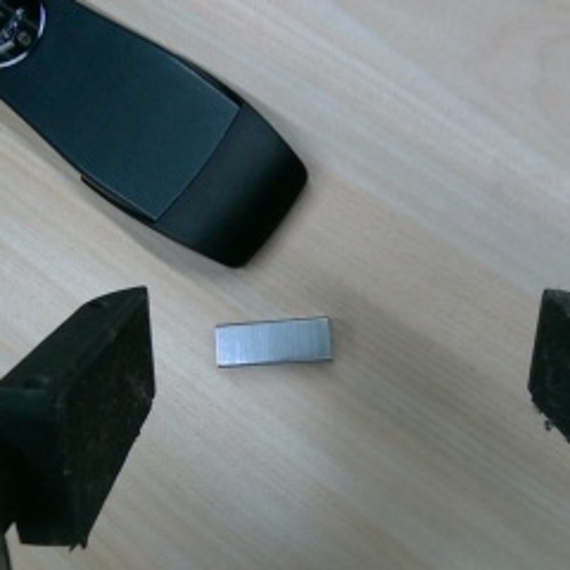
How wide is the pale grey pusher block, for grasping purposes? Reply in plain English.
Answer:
The width across the pale grey pusher block works out to 12 millimetres.
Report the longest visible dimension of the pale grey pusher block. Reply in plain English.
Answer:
The real-world length of the pale grey pusher block comes to approximately 34 millimetres.
